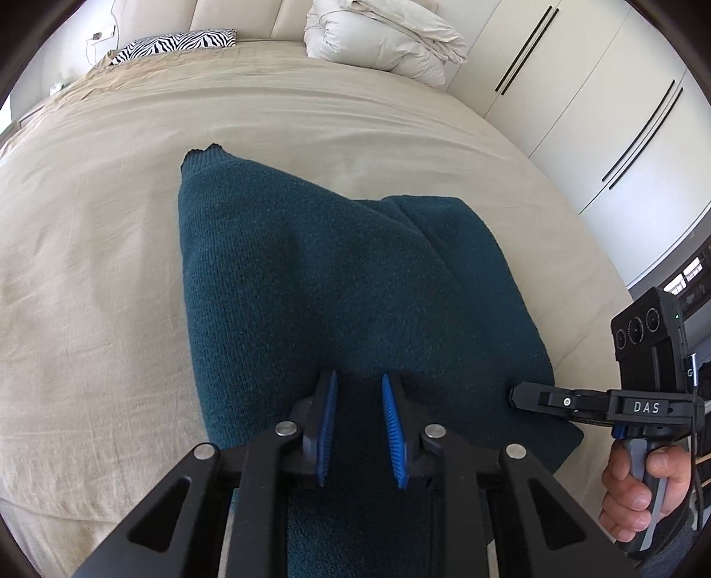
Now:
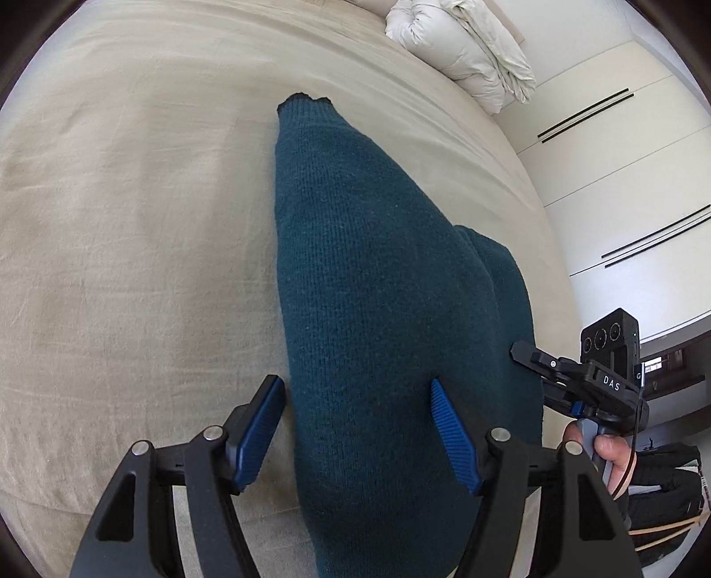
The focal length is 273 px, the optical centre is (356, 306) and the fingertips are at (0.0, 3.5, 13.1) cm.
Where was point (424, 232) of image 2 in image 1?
[300, 222]
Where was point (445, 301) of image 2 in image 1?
[327, 282]
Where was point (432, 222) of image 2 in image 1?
[312, 207]
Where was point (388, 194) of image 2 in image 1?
[259, 203]
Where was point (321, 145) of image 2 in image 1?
[199, 189]
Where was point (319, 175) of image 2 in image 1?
[194, 215]
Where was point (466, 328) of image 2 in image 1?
[369, 300]
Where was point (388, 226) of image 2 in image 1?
[251, 233]
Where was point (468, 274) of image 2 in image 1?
[372, 241]
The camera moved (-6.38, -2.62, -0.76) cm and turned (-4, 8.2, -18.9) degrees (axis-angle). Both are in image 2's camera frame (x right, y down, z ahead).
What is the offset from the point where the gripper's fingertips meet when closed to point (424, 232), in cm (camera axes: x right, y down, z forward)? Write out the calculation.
In image 1: (300, 222)
Lens distortion: small
With the camera's turn undone = (300, 222) rotated by (4, -8.2, 18.9) degrees = (292, 176)
Disparity in x = 292 - 424 = -132 px
Pixels from centre = 292 - 356 = -64 px
Depth = (focal length * move right - pixels from centre * move ahead) / disparity = (273 * (-6.38) - (-64) * (-0.76)) / (-132) = (-1741.74 - 48.64) / (-132) = -1790.38 / (-132) = 13.6 cm
Right of the camera ≈ 3.5 cm
Down from the camera ≈ -3.9 cm
Offset = (right, down, depth) - fingertips = (3.5, -3.9, 13.6) - (0.0, 3.5, 13.1) = (3.5, -7.4, 0.5) cm
Between the fingers? no
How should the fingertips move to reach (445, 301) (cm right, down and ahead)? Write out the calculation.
In image 1: (327, 282)
Lens distortion: small
With the camera's turn undone = (327, 282) rotated by (4, -8.2, 18.9) degrees = (300, 247)
Disparity in x = 300 - 445 = -145 px
Pixels from centre = 300 - 356 = -56 px
Depth = (focal length * move right - pixels from centre * move ahead) / disparity = (273 * (-6.38) - (-56) * (-0.76)) / (-145) = (-1741.74 - 42.56) / (-145) = -1784.3 / (-145) = 12.3 cm
Right of the camera ≈ 4.2 cm
Down from the camera ≈ -0.2 cm
Offset = (right, down, depth) - fingertips = (4.2, -0.2, 12.3) - (0.0, 3.5, 13.1) = (4.2, -3.7, -0.8) cm
Between the fingers? no
